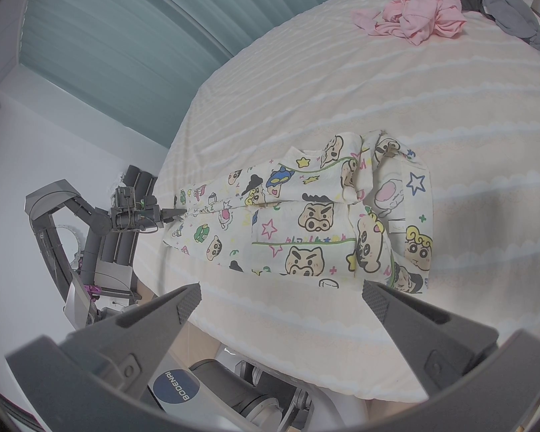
Is the spot at pixel [177, 189] in front of the spot at pixel [226, 184], as seen from the camera?
A) No
B) Yes
Answer: A
Is the spot at pixel [414, 79] further away from the camera than the spot at pixel [258, 157]?
A) No
B) Yes
Answer: A
quick check: the spot at pixel [181, 74] or the spot at pixel [344, 337] closer to cam?
A) the spot at pixel [181, 74]
B) the spot at pixel [344, 337]
Answer: B
Estimate the distance that separates the spot at pixel [190, 66] and the spot at pixel [258, 157].
A) 387.7 cm
B) 152.9 cm
C) 96.0 cm
D) 243.4 cm
Answer: B
In this photo, does the spot at pixel [190, 66] lie less than 85 cm from the point the shot was taken from?
A) No
B) Yes
Answer: A
